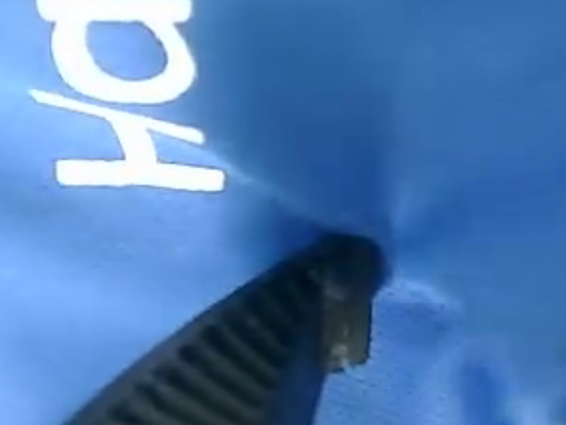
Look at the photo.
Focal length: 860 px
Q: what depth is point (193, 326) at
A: 4.3 inches
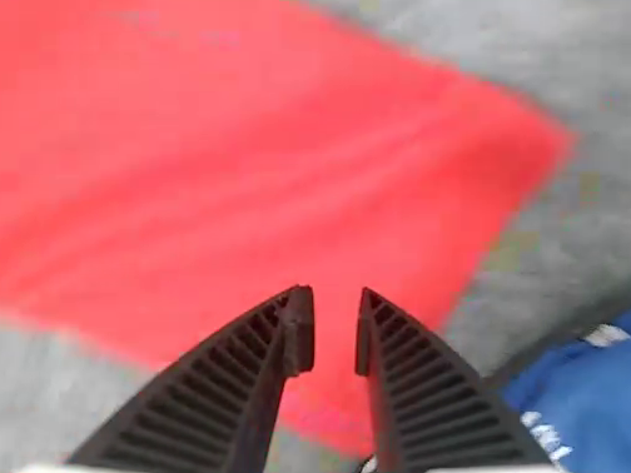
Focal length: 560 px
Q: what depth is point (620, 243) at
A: 8.8 inches
